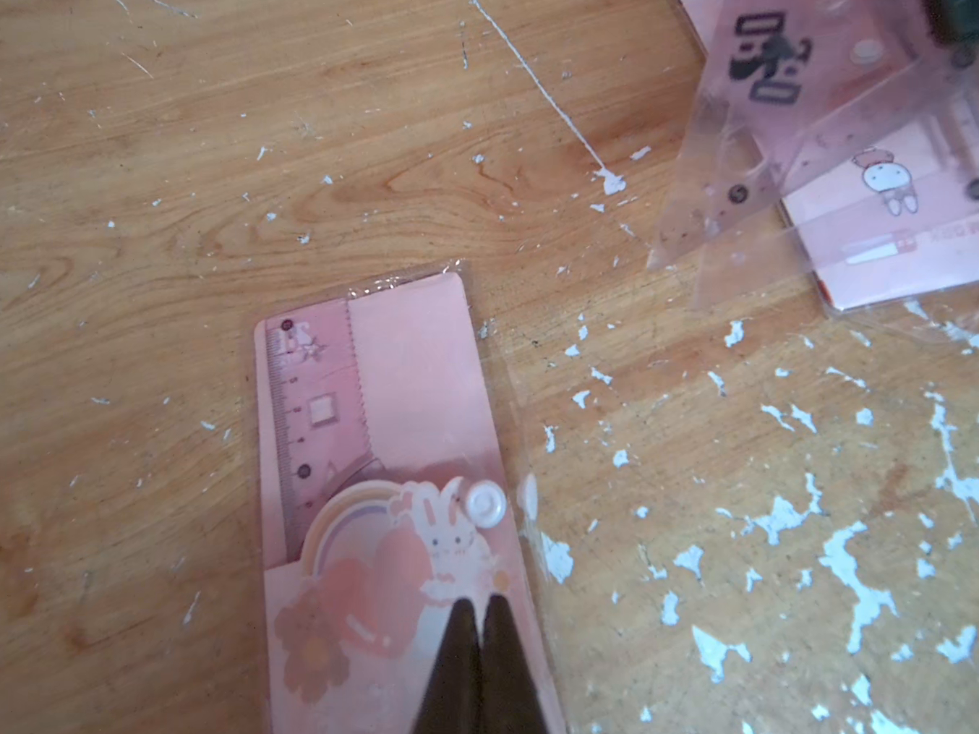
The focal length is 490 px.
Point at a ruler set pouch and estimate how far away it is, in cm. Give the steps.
Position in the image: (388, 524)
Endpoints: (263, 540), (515, 522)
Span in the image = sqrt((515 - 263)**2 + (540 - 522)**2) = 253 px
True span ~ 8.0 cm
Depth = focal length * true span / span in the image = 490 * 8.0 / 253 = 15.5 cm
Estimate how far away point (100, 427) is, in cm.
16.5
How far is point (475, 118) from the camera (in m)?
0.215
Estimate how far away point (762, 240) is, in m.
0.194
